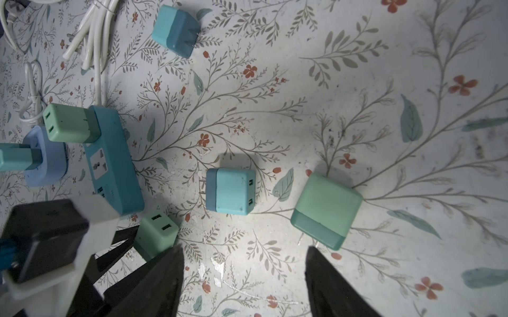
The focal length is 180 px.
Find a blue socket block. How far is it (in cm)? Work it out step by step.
Position in the image: (177, 28)
Edges: (155, 23), (196, 39)
Apparent span = √((196 - 155)² + (39 - 23)²) = 44 px
True span ≈ 5.0 cm
Depth = focal length × true span / apparent span = 180 × 5.0 / 44 = 20.5 cm
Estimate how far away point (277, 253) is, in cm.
17.9
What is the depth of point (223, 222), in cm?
20.4
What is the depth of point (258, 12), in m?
0.188
